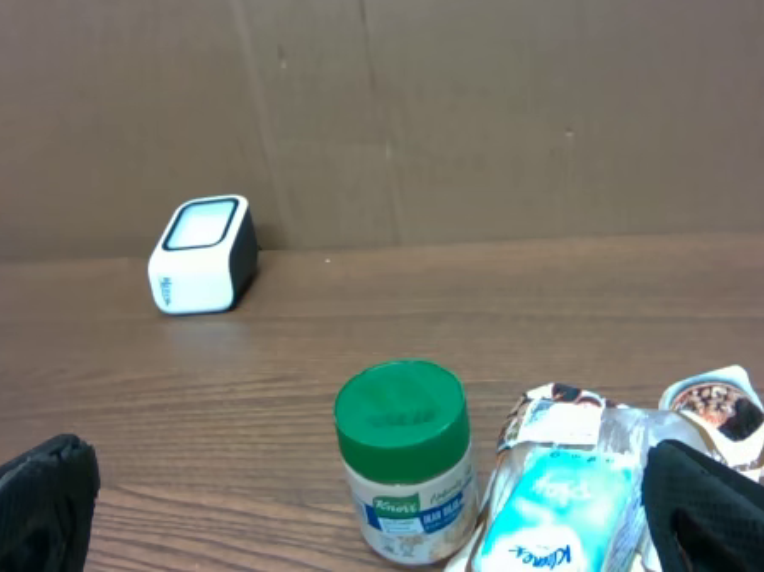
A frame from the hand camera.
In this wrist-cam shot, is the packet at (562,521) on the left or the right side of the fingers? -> The packet at (562,521) is positioned to the gripper's right.
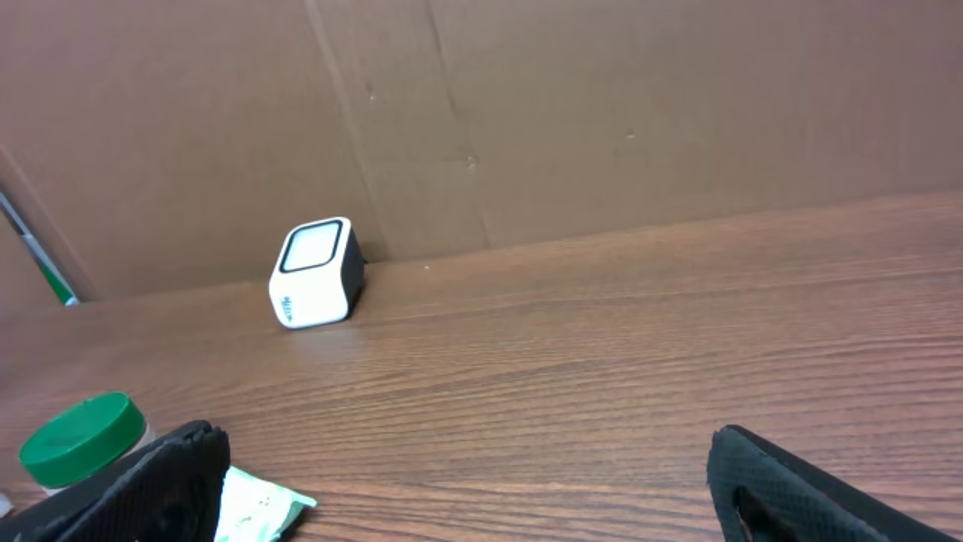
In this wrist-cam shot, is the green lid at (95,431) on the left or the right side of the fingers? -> The green lid at (95,431) is positioned to the gripper's left.
